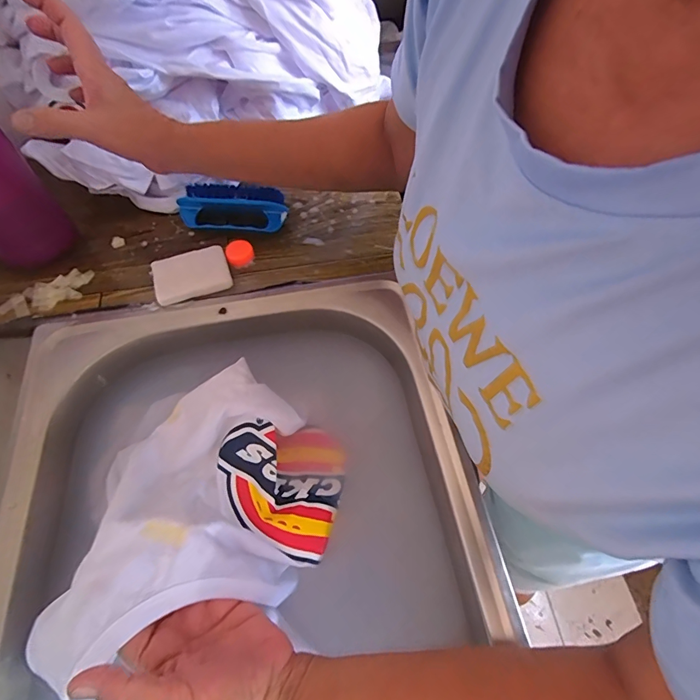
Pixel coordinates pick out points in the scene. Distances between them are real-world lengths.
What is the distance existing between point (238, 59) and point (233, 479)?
1.378ft

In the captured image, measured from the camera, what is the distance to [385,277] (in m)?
0.474

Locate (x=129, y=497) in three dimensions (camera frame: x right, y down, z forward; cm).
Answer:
(-17.1, 11.5, 33.2)

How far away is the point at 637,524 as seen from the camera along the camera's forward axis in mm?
161

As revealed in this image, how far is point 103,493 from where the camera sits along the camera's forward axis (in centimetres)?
40.7

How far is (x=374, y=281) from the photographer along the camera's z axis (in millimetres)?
470

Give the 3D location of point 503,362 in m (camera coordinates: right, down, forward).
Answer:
(0.075, 0.006, 0.207)

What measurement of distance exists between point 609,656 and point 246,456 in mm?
298

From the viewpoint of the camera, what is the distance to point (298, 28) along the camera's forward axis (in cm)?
43.2

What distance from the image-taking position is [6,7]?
19.87 inches

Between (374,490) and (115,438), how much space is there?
0.911 ft

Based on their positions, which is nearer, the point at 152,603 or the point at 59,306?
the point at 152,603

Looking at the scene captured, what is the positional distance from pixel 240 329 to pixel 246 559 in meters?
0.244

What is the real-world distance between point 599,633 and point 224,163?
1.225m

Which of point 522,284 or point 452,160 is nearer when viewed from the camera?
point 522,284

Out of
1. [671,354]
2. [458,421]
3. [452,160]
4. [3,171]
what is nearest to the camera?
[671,354]

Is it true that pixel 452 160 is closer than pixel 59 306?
Yes

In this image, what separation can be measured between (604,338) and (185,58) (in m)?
0.488

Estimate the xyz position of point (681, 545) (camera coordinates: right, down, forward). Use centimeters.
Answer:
(11.3, 6.7, 14.4)

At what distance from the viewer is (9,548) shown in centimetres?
34.2

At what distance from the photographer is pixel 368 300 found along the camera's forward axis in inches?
18.08

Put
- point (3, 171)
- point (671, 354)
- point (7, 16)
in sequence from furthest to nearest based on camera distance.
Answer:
1. point (7, 16)
2. point (3, 171)
3. point (671, 354)

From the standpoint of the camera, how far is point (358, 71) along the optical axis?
1.584ft
